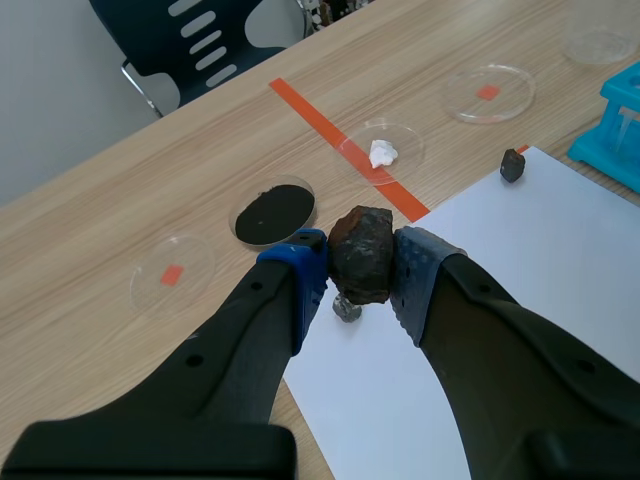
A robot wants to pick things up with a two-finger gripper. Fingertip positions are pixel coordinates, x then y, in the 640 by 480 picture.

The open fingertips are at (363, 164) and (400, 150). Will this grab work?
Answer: Yes

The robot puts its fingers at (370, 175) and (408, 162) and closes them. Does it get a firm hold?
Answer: No

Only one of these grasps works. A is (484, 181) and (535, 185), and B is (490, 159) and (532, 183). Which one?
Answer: B

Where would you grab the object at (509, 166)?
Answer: [[487, 169], [537, 173]]

